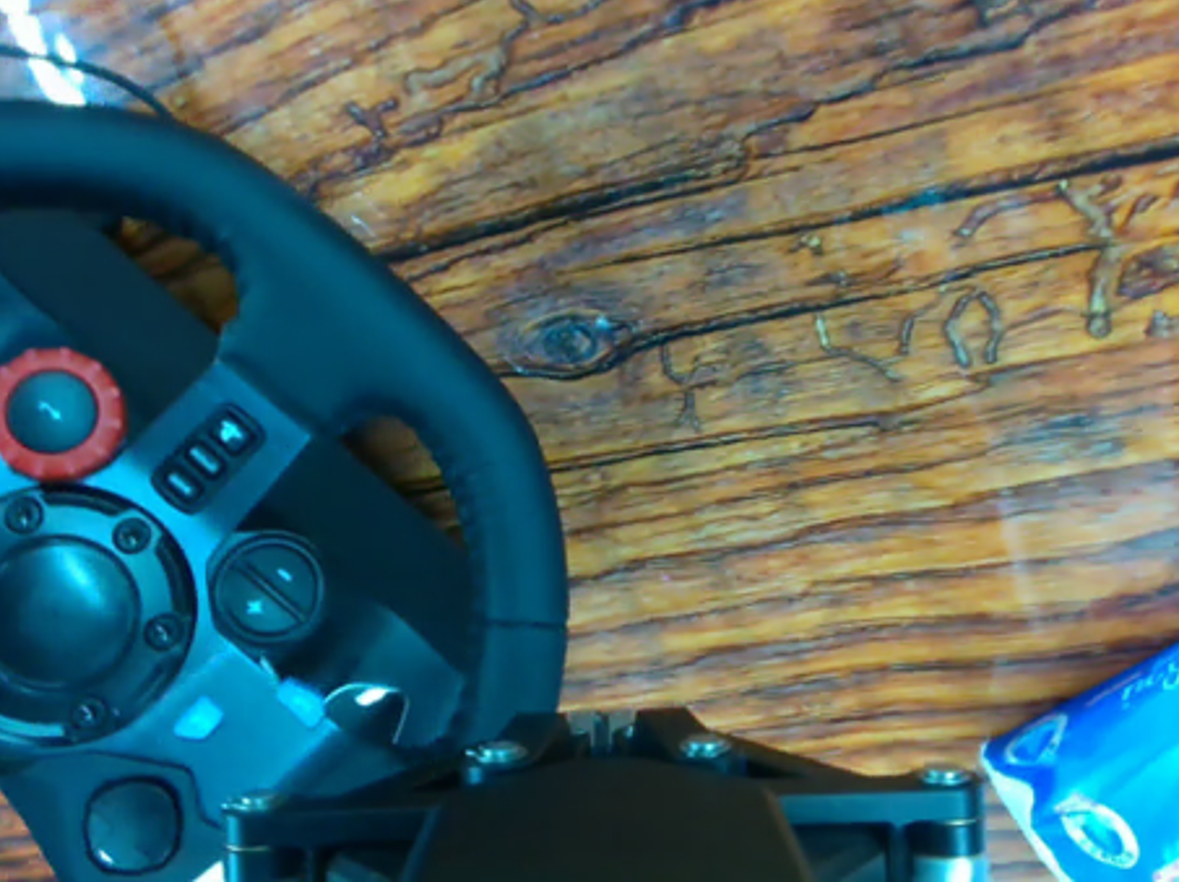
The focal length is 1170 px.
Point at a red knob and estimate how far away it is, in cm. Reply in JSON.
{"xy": [55, 404], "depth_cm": 31.8}
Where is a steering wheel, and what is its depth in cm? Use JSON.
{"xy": [24, 573], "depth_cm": 31.9}
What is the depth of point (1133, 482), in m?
0.398
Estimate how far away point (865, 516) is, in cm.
43.1
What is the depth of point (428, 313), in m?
0.339
